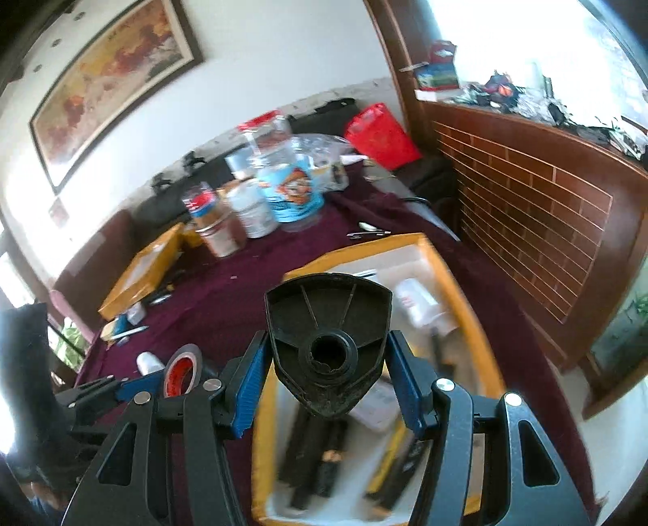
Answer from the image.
Tell me how far into the scene point x=491, y=276 sits, measured from the camera. Give it in centimetres. No need to be exact. Digits only.
24

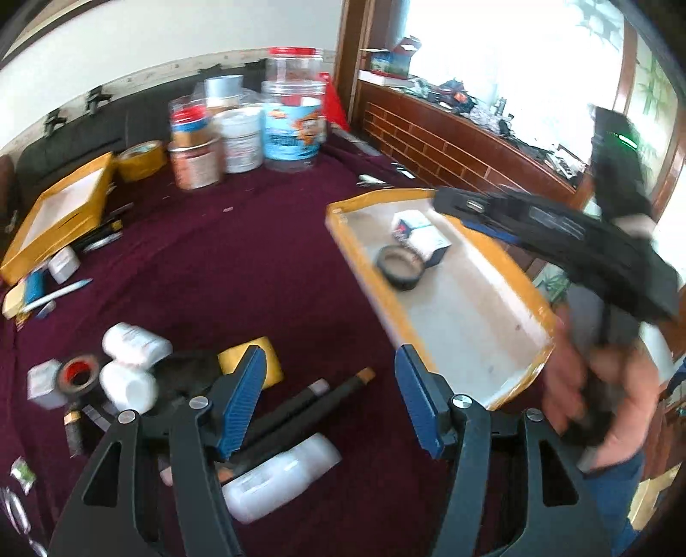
Tell me how far into the scene point x=480, y=255 sits, measured from the camera. Give it in centimetres. No need to be exact. Digits only.
32

